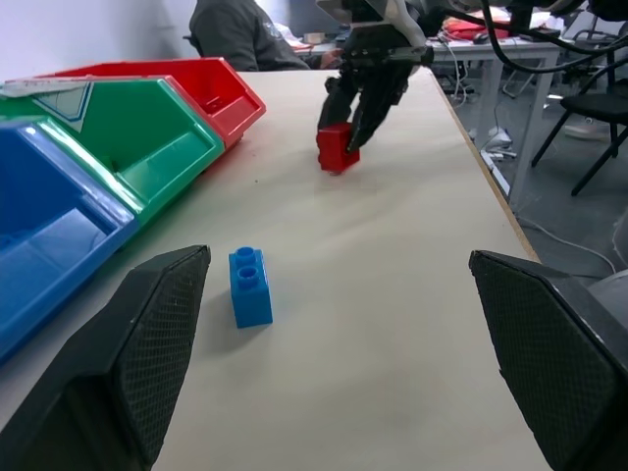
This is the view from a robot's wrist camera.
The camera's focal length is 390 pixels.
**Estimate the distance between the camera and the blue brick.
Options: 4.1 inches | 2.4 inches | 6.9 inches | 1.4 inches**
6.9 inches

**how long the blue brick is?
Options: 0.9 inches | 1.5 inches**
1.5 inches

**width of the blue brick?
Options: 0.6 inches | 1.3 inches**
0.6 inches

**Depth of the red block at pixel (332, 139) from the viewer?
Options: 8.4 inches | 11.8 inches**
11.8 inches

